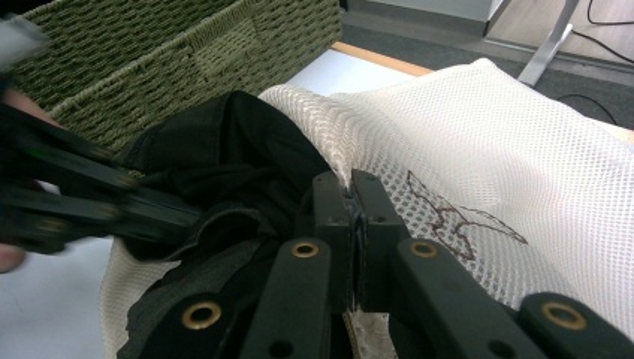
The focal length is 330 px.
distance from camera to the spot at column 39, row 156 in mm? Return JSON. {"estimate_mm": 155}
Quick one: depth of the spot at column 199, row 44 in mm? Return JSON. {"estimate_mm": 317}
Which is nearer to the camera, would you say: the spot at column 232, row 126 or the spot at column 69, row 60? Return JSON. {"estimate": "spot at column 232, row 126"}
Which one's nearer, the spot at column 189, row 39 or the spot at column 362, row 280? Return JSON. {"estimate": "spot at column 362, row 280"}
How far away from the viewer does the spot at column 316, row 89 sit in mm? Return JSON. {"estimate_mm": 416}
